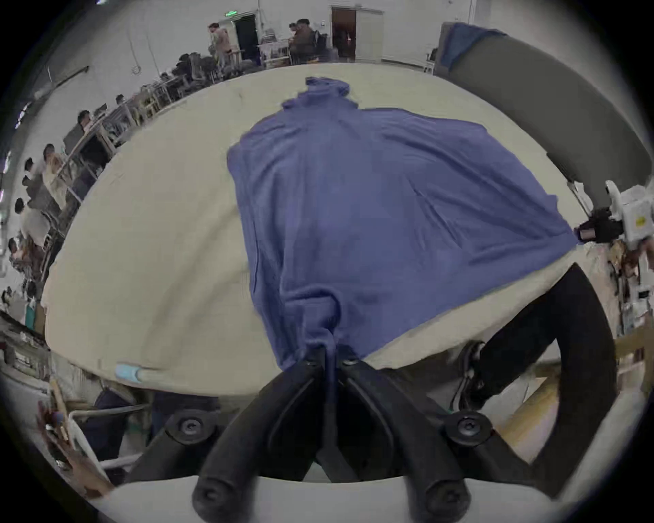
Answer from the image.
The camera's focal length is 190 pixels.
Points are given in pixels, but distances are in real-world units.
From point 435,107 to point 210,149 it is 57.4 centimetres.
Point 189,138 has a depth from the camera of 34.8 centimetres.
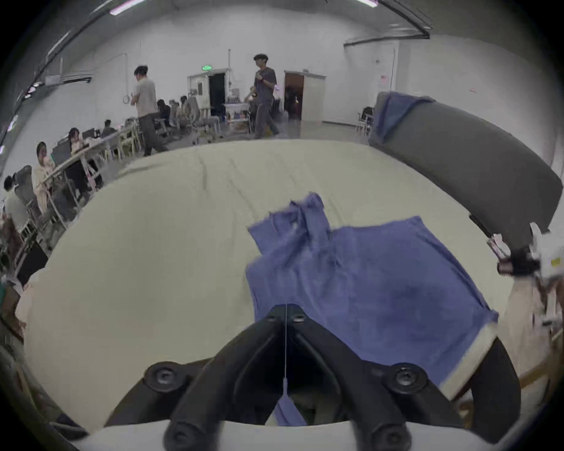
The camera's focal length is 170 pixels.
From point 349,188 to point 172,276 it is 60.4 centimetres.
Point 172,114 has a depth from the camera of 307.7 centimetres.
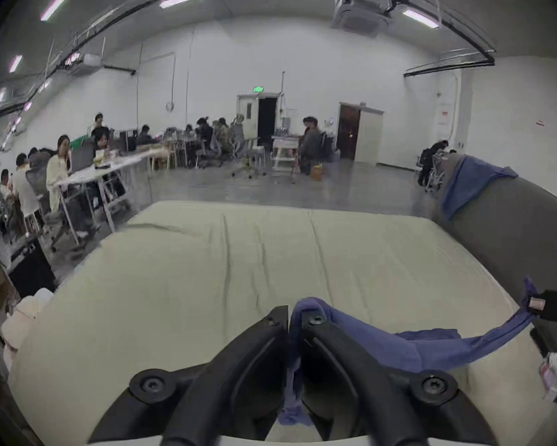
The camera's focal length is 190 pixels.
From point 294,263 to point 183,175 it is 398.3 centimetres.
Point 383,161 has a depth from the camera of 638.7 centimetres.
